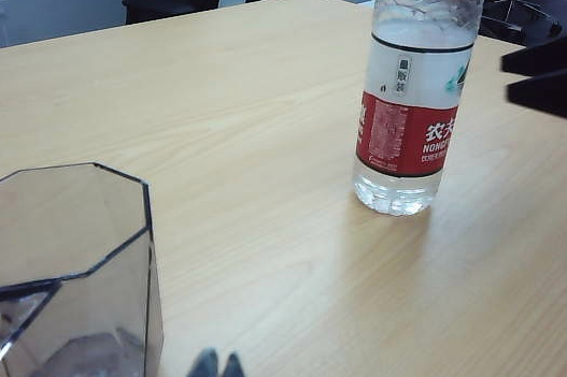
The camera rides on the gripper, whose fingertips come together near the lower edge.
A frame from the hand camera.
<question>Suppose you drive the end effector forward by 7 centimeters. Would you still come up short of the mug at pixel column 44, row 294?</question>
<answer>No</answer>
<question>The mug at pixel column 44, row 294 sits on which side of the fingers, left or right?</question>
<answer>Relative to my fingers, the mug at pixel column 44, row 294 is on my left.</answer>
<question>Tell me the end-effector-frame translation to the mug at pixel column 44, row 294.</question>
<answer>The hand-frame displacement from the fingertips to the mug at pixel column 44, row 294 is 6.3 centimeters to the left, 3.1 centimeters down and 5.5 centimeters forward.</answer>
